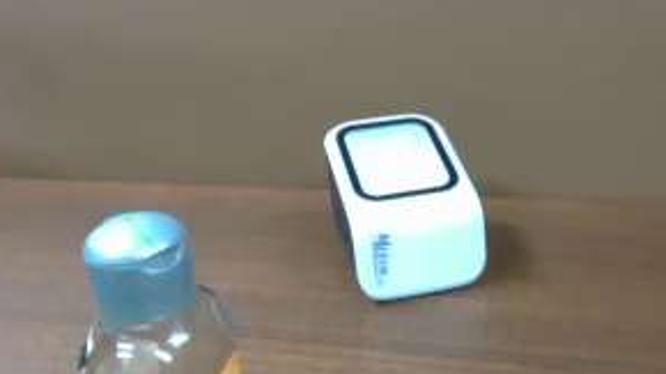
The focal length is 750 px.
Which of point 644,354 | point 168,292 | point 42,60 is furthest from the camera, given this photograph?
point 42,60

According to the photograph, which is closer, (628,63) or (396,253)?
(396,253)

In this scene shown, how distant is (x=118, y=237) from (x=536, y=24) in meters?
0.418

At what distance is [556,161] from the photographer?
59.6 cm

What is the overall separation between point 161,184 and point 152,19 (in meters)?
0.154

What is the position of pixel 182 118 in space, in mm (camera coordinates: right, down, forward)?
(-132, -61, 687)

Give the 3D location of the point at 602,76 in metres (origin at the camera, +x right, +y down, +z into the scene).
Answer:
(0.207, -0.084, 0.556)

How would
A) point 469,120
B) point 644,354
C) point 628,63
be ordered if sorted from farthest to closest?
1. point 469,120
2. point 628,63
3. point 644,354

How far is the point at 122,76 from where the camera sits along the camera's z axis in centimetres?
68.7

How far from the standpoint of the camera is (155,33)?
0.659 metres

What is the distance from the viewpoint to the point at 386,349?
0.441 meters

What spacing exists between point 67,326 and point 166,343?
11.89 inches

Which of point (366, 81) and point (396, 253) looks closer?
point (396, 253)

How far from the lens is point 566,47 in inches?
21.89

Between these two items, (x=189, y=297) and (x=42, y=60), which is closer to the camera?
(x=189, y=297)

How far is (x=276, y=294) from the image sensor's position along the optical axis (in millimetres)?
514

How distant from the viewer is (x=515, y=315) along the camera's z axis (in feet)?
1.507

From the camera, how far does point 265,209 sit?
0.647m

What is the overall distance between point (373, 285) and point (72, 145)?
387 mm

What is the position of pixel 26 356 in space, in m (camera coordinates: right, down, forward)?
(-0.187, 0.105, 0.473)

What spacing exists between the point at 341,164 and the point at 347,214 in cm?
4.9

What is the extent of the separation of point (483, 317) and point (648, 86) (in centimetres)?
23.3

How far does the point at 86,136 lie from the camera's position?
729 mm
